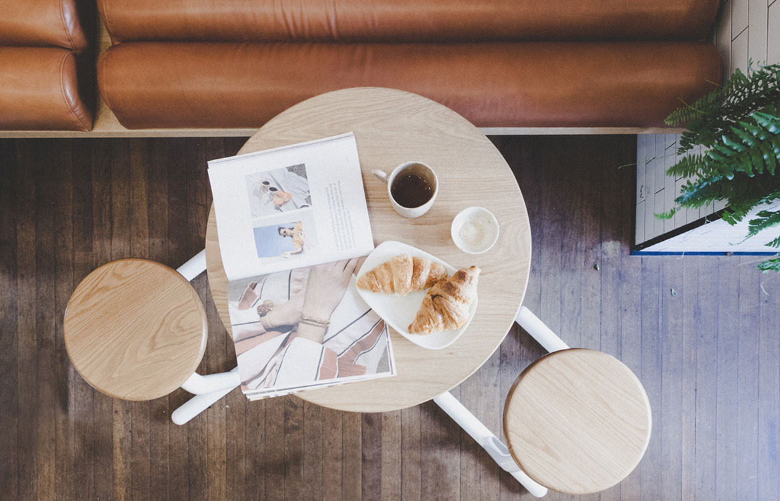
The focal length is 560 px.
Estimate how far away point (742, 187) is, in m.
1.022
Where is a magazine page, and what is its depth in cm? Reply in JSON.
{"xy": [306, 330], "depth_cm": 101.3}
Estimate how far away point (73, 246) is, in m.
1.654
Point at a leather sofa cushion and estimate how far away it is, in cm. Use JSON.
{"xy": [411, 70], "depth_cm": 120.5}
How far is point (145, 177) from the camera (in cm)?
165.7
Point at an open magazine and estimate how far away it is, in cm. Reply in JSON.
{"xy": [297, 266], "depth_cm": 103.7}
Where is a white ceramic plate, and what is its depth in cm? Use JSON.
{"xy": [407, 303], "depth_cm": 102.3}
